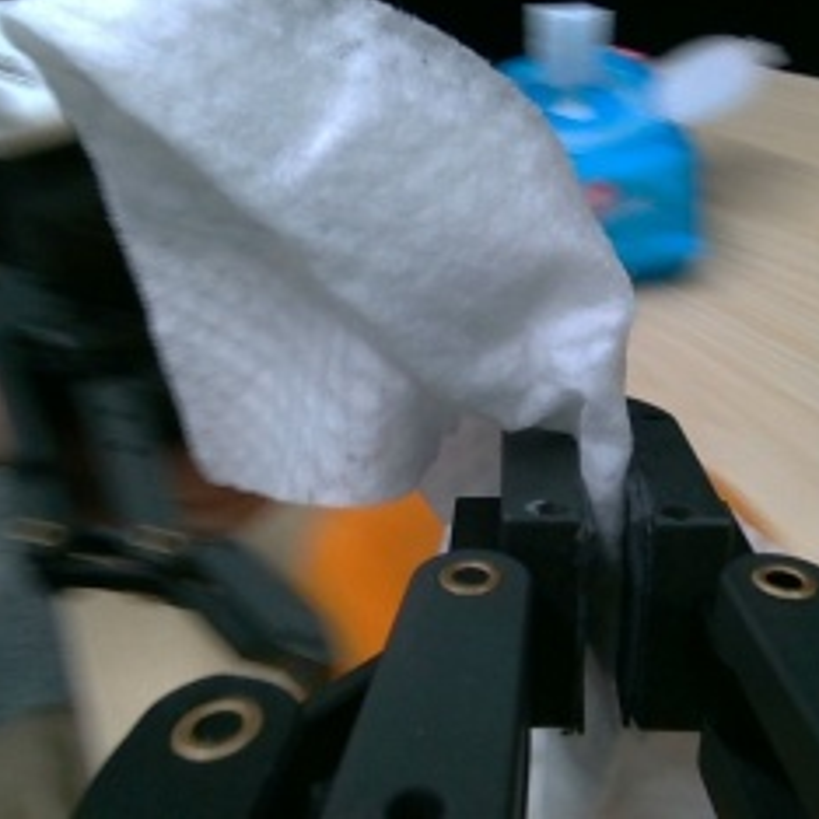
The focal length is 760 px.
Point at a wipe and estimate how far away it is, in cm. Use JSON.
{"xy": [386, 288], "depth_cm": 8.3}
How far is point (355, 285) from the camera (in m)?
0.082
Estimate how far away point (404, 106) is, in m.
0.079
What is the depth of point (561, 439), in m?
0.092
